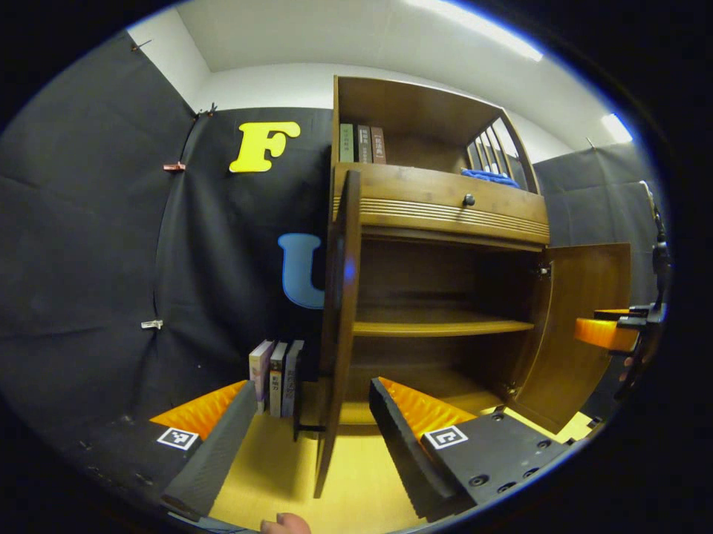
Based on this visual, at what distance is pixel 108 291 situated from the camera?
410 mm

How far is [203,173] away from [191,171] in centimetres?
6.5

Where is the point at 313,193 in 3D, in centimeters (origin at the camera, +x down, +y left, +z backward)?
(-32.0, 15.3, -85.1)

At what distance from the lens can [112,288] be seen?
431 mm

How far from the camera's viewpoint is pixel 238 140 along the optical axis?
0.796m

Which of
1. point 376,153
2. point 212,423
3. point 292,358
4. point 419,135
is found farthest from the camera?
point 419,135

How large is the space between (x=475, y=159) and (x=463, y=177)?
1.773ft

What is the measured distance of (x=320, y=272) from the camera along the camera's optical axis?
2.763ft

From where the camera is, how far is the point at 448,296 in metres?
0.824

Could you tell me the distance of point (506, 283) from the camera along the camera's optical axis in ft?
2.128

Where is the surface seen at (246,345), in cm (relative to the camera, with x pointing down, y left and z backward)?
(36.0, 42.6, -82.6)

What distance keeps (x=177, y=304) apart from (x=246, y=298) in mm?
297

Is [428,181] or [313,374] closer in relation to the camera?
[428,181]

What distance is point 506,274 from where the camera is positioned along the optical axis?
2.137 ft

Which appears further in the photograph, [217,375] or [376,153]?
[217,375]

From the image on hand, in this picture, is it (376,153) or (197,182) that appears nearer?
(376,153)

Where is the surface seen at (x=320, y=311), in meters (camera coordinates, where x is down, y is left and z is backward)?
(0.184, 0.129, -0.848)

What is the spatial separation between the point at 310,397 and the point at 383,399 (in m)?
0.728

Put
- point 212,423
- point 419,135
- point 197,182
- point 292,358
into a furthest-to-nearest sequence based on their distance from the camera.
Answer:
point 419,135, point 197,182, point 292,358, point 212,423

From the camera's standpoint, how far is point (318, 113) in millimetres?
877

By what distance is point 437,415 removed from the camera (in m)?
0.090

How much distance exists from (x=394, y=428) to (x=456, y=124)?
1.008 m

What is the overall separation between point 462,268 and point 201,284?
100.1 cm
